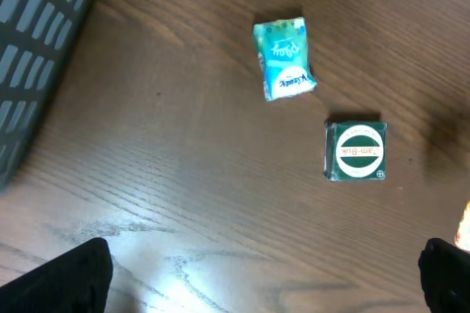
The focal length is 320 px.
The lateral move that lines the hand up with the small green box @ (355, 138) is 0.10m to the right.
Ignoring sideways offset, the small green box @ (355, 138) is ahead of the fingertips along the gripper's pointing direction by 0.24m.
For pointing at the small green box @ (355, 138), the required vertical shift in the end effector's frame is down.
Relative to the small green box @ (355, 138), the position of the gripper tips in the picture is lower.
